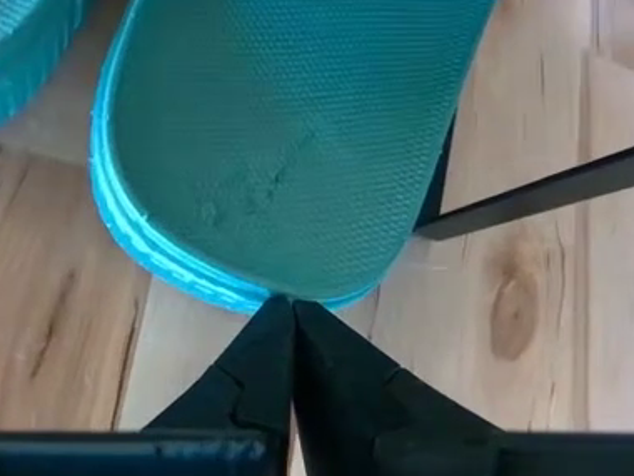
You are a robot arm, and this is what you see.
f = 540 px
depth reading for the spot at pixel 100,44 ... 13.0 centimeters
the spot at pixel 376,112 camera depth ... 13.4 centimeters
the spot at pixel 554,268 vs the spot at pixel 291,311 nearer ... The spot at pixel 291,311
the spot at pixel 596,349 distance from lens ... 18.2 centimeters
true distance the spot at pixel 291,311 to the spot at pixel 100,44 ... 8.6 centimeters
